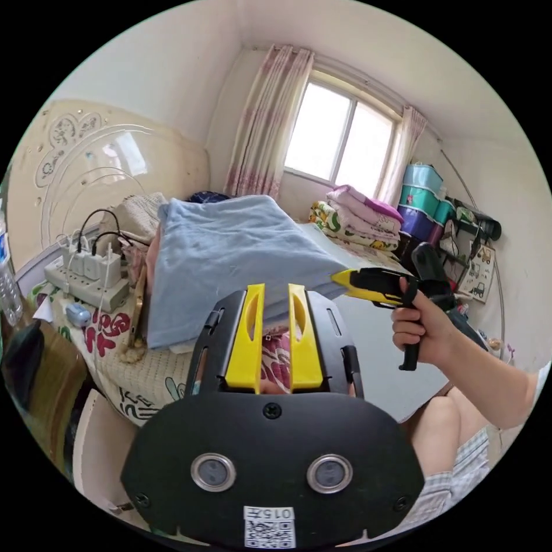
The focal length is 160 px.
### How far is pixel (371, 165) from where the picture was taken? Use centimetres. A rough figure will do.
186

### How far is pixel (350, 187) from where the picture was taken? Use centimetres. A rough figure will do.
131

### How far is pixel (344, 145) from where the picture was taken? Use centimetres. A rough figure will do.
172

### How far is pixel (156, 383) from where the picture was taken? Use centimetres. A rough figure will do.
18

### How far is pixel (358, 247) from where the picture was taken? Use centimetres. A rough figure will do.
147

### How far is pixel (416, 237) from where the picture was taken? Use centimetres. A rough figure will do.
160

